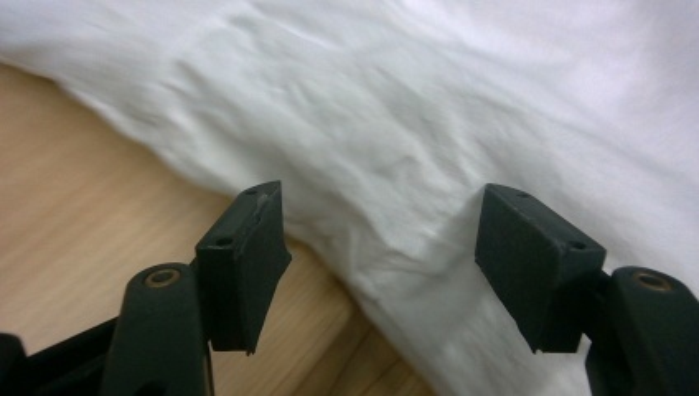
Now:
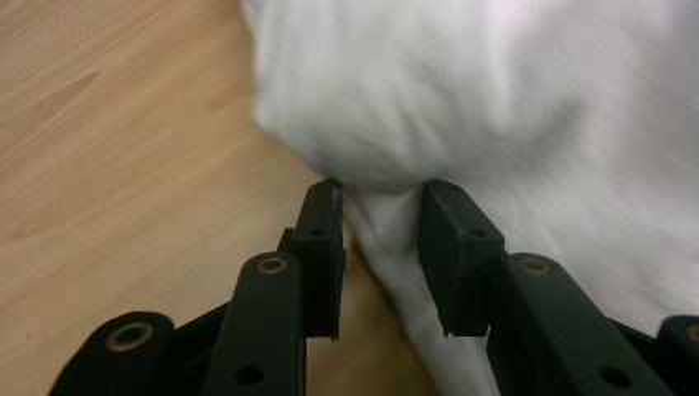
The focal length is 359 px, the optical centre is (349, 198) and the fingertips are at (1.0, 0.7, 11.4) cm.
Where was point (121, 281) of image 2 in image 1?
out of view
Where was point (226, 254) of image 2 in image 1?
out of view
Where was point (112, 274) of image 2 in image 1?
out of view
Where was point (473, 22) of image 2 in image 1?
[65, 38]
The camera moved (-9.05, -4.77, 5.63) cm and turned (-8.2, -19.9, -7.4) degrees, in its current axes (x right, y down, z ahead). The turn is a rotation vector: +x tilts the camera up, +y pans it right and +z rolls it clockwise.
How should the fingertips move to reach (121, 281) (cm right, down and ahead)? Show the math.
Match in image 1: out of view, so can't triangulate
Depth ≈ 12.5 cm
Right of the camera = (x − centre x) × depth / focal length = (121 − 349) × 12.5 / 359 = -7.9 cm
Down from the camera = (y − centre y) × depth / focal length = (281 − 198) × 12.5 / 359 = 2.9 cm
Offset = (right, down, depth) − fingertips = (-7.9, 2.9, 12.5) − (1.0, 0.7, 11.4) = (-8.9, 2.2, 1.1) cm
Between the fingers? no
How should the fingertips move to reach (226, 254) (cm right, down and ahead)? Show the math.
Match in image 1: out of view, so can't triangulate
Depth ≈ 12.1 cm
Right of the camera = (x − centre x) × depth / focal length = (226 − 349) × 12.1 / 359 = -4.1 cm
Down from the camera = (y − centre y) × depth / focal length = (254 − 198) × 12.1 / 359 = 1.9 cm
Offset = (right, down, depth) − fingertips = (-4.1, 1.9, 12.1) − (1.0, 0.7, 11.4) = (-5.1, 1.2, 0.7) cm
Between the fingers? no
